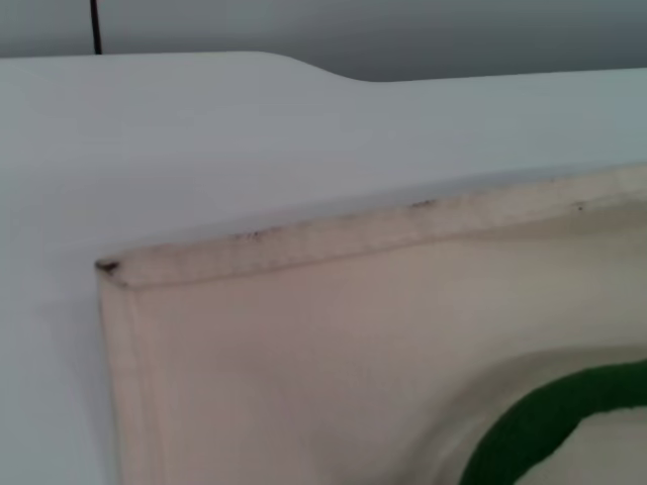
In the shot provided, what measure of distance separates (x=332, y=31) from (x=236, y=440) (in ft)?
0.700

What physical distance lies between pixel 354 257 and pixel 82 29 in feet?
0.509

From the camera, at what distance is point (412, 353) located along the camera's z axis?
219mm

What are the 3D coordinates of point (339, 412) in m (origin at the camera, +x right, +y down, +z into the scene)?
(0.007, 0.055, 0.204)

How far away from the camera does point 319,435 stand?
199mm

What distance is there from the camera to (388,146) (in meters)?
0.280

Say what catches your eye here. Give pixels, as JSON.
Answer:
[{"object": "green handle", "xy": [546, 425]}]

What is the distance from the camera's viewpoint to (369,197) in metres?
0.257

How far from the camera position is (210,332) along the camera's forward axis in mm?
210

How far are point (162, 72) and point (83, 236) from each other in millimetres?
89

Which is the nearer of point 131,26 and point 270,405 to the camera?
point 270,405

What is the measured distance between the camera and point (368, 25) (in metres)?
0.321

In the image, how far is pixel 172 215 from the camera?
235 mm

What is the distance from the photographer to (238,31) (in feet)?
0.974

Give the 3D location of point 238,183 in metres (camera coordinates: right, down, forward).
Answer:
(-0.032, -0.025, 0.249)

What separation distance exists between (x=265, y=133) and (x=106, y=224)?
80 mm

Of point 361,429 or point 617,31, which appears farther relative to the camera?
point 617,31

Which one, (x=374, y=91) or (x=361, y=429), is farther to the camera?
(x=374, y=91)
